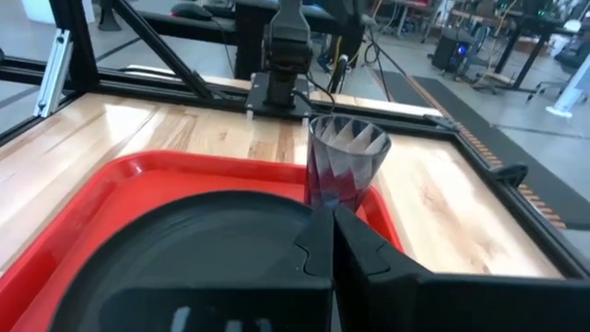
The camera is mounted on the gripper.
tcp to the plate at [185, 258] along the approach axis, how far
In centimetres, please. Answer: Looks like 14.1 centimetres.
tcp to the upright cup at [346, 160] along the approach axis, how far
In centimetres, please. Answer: Looks like 19.8 centimetres.
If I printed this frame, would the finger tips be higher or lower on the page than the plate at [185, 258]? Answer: In the frame, the finger tips appear higher than the plate at [185, 258].
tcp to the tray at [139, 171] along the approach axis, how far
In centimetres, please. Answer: Looks like 26.7 centimetres.
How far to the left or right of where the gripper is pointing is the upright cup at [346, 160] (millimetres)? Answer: Maybe 39 millimetres to the right.
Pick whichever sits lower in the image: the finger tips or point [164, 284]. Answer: Point [164, 284] is lower in the image.
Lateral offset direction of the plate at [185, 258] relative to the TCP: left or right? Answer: Looks like left.
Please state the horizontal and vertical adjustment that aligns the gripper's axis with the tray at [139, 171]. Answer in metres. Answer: To center the tray at [139, 171] on the tool axis, the gripper moves 0.218 metres to the left and 0.085 metres down.
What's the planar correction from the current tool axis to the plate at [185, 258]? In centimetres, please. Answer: It's 11.8 centimetres to the left and 12.6 centimetres down in the gripper's frame.
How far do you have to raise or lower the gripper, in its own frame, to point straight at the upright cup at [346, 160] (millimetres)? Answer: You'd move 47 millimetres down.
